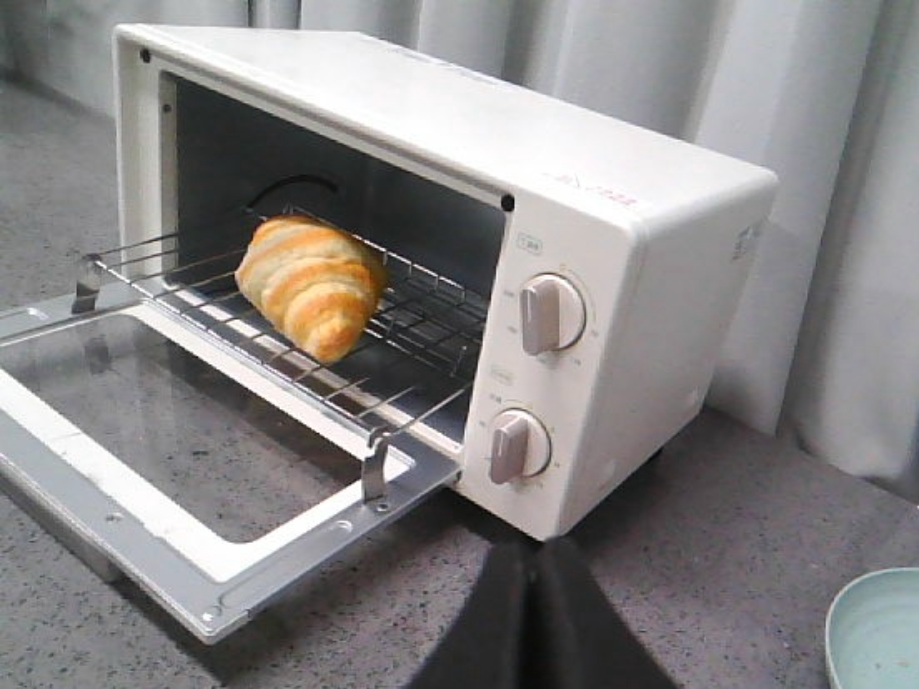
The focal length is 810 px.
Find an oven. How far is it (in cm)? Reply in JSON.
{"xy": [563, 245], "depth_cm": 37.9}
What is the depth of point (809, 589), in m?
0.501
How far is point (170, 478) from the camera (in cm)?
45.6
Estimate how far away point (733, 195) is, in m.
0.452
